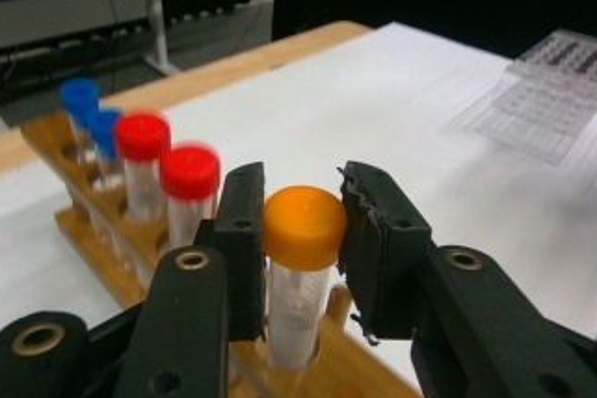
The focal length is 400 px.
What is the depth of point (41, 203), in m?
0.303
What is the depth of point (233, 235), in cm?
7.7
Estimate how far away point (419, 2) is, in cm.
117.0
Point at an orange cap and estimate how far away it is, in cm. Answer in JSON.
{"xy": [302, 209], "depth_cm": 9.4}
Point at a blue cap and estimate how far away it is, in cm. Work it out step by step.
Pixel: (79, 88)
Endpoints: (79, 79), (79, 123)
Size in the image = 123 − 79 = 44 px
Physical size ≈ 2.2 cm
Distance from the camera = focal length × physical size / size in the image = 400 × 2.2 / 44 = 20.0 cm
